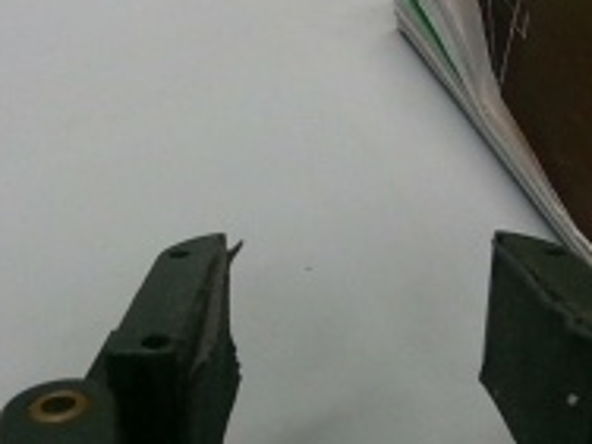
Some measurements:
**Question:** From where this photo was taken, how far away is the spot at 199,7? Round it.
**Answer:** about 23 cm

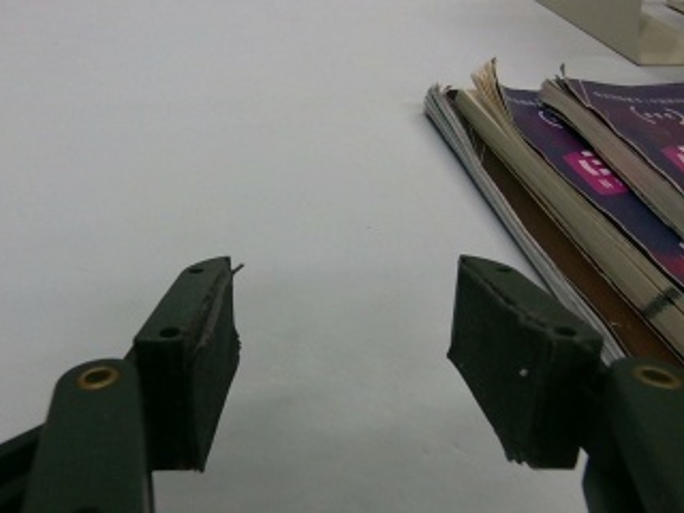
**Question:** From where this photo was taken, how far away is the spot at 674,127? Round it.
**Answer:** about 22 cm

